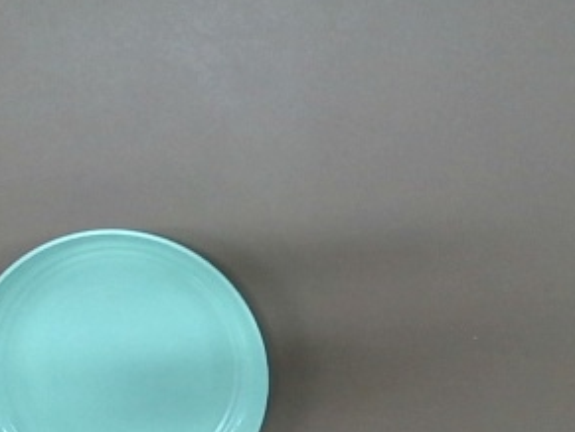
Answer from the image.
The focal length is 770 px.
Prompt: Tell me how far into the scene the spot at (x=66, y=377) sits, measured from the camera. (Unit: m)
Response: roughly 0.497 meters

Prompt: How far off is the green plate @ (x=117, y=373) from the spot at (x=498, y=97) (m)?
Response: roughly 0.309 meters

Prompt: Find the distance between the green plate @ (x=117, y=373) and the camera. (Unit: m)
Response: roughly 0.500 meters

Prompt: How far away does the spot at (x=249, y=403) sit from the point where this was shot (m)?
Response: roughly 0.497 meters

